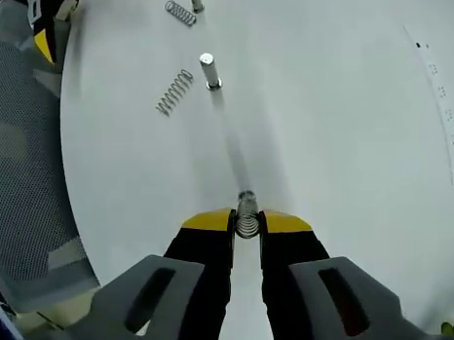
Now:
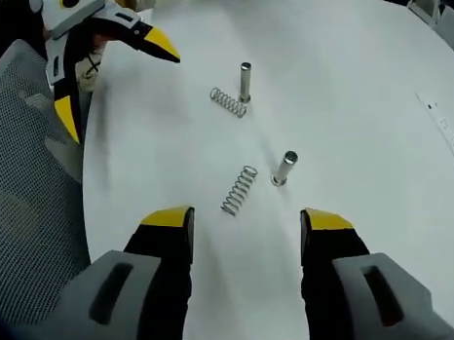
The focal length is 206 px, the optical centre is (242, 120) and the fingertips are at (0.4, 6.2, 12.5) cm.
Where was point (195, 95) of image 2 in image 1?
[154, 9]
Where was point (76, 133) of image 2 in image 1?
[50, 56]
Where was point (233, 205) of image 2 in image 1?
[167, 105]
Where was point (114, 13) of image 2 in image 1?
out of view
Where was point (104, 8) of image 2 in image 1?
out of view
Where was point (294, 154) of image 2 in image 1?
[211, 55]
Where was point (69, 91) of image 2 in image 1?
[45, 25]
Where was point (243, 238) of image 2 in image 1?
[173, 136]
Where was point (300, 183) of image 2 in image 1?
[236, 89]
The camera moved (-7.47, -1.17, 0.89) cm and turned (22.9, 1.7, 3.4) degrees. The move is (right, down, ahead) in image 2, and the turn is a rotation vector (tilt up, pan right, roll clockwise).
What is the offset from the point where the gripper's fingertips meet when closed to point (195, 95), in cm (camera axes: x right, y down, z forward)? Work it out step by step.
In image 1: (154, 9)
Lens distortion: too large to triangulate
Estimated depth: about 27.2 cm
Right of the camera: about -6.4 cm
Down from the camera: about -3.3 cm
From the fingertips = (right, down, depth) - fingertips = (-6.4, -3.3, 27.2) - (0.4, 6.2, 12.5) = (-6.8, -9.5, 14.7) cm
Between the fingers? no
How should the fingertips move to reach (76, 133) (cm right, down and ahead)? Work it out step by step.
In image 1: (50, 56)
Lens distortion: too large to triangulate
Estimated depth: about 14.6 cm
Right of the camera: about -15.5 cm
Down from the camera: about 1.2 cm
From the fingertips = (right, down, depth) - fingertips = (-15.5, 1.2, 14.6) - (0.4, 6.2, 12.5) = (-15.9, -5.0, 2.1) cm
Between the fingers? no
